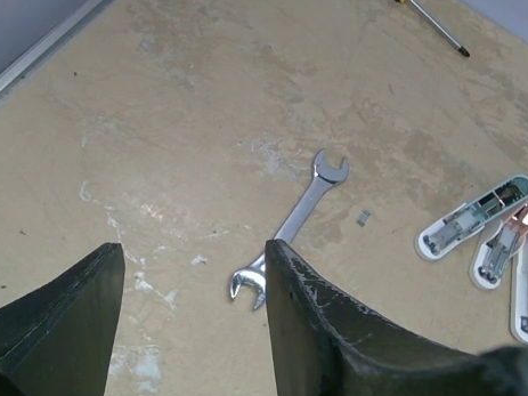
the wrench at x=329, y=175 sideways correction ... Right by 4.2 in
forward reach from the fingertips to the wrench at x=329, y=175 ... 8.5 in
